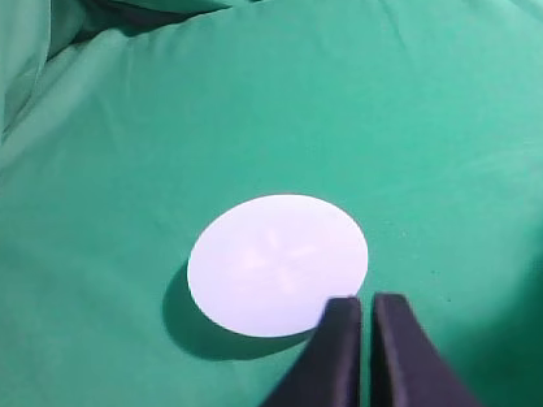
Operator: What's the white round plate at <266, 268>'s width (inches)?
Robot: around 4.7 inches
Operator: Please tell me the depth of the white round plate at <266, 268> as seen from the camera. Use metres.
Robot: around 0.423 metres
